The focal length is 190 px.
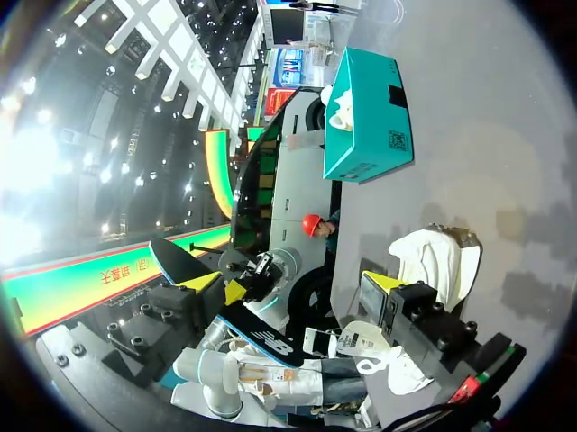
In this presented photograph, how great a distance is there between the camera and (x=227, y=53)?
5.933 metres

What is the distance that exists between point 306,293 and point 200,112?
287.23 inches

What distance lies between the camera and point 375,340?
0.200 m

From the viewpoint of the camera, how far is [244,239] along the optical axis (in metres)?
2.776

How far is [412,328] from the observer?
5.2 centimetres

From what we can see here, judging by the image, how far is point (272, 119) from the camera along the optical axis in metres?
2.673

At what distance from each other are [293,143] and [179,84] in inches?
274.94

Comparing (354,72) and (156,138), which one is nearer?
(354,72)

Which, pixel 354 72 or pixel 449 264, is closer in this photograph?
pixel 449 264

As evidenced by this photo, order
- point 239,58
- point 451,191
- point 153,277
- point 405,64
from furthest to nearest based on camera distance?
1. point 239,58
2. point 153,277
3. point 405,64
4. point 451,191

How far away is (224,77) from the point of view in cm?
641.1

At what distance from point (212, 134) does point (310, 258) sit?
595.9cm

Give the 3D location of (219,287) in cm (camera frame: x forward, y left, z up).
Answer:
(9.9, 4.1, -4.6)

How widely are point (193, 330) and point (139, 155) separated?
6285 millimetres

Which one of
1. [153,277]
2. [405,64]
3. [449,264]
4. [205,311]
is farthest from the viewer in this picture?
[153,277]

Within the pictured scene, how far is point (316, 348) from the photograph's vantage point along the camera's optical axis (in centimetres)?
209.1

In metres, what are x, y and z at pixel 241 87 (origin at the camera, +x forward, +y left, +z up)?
(6.935, 2.152, 5.233)

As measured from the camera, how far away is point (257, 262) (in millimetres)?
337

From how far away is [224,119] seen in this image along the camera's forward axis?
22.928 feet

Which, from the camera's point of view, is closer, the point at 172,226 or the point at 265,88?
the point at 172,226

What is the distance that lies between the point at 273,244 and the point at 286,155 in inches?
49.70

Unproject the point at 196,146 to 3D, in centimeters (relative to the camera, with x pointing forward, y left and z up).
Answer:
(636.5, 355.0, 234.1)

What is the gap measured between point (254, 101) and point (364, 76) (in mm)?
8052
